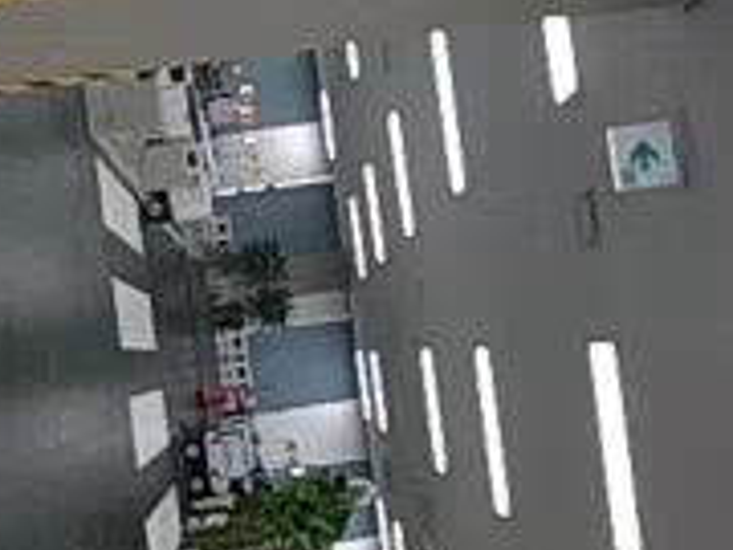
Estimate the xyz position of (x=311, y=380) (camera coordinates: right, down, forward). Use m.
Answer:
(-0.709, 1.340, 11.040)

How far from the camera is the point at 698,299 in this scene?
3304mm

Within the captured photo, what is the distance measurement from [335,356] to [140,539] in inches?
204.83

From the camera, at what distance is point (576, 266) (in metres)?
4.50

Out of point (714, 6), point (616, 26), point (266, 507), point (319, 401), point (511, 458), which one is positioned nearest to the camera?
point (714, 6)

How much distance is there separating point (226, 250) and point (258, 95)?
191.3 centimetres

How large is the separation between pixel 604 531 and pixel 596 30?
241.7 cm

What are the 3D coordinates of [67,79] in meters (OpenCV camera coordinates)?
(-0.979, -0.635, 2.863)

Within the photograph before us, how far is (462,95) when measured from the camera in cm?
638.4

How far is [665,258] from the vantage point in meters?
3.54

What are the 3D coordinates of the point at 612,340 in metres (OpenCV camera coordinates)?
(1.119, 0.307, 4.158)

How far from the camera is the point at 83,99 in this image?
6.55m

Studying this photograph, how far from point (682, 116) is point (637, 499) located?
1763mm

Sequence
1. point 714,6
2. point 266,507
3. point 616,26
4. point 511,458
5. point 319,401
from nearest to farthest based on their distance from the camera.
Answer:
point 714,6, point 616,26, point 511,458, point 266,507, point 319,401

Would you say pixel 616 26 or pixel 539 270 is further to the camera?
pixel 539 270

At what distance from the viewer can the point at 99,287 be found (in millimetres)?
6016

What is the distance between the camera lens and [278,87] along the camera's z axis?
426.42 inches

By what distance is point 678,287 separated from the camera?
11.374ft

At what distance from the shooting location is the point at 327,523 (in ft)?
29.61

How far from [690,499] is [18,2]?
2.98 meters

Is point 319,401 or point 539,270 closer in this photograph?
point 539,270

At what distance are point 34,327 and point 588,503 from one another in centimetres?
298.9

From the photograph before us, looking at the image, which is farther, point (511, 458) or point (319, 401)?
point (319, 401)
